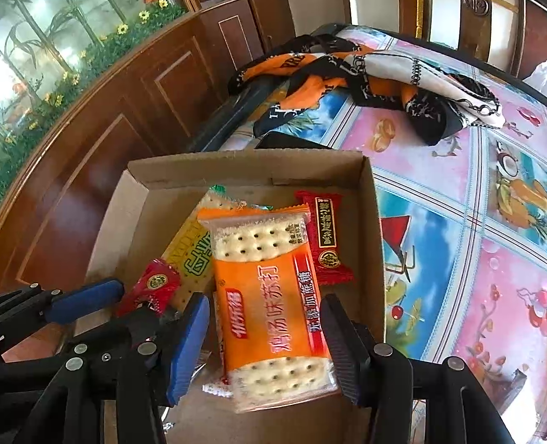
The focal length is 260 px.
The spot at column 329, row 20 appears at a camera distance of 44.1 in.
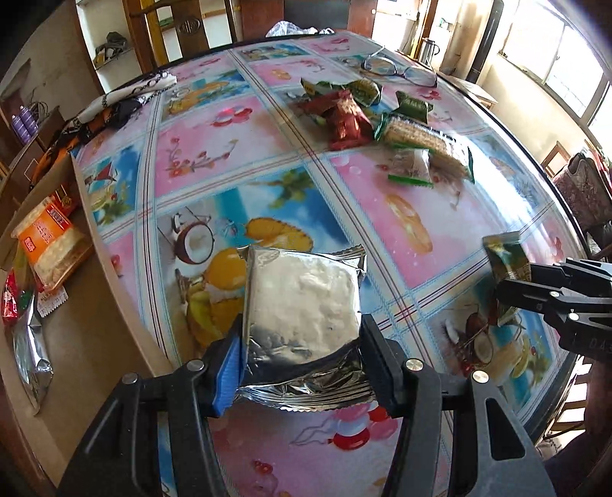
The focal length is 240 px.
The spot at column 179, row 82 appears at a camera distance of 11.2 in.
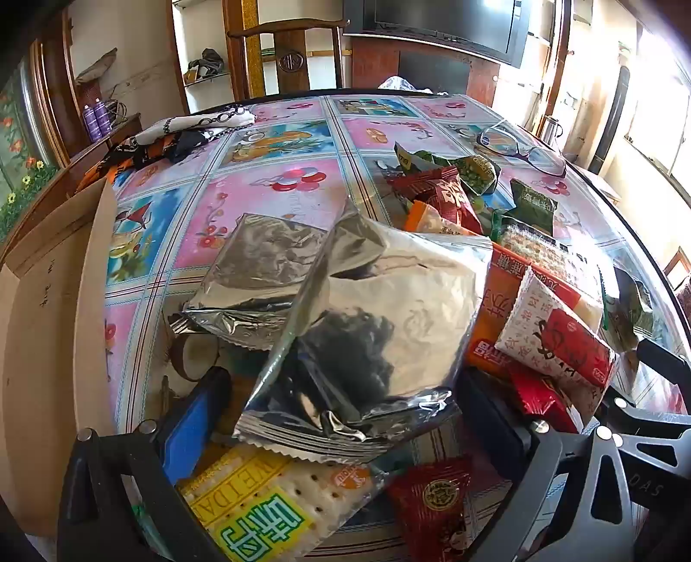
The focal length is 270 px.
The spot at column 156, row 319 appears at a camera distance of 5.1 in.
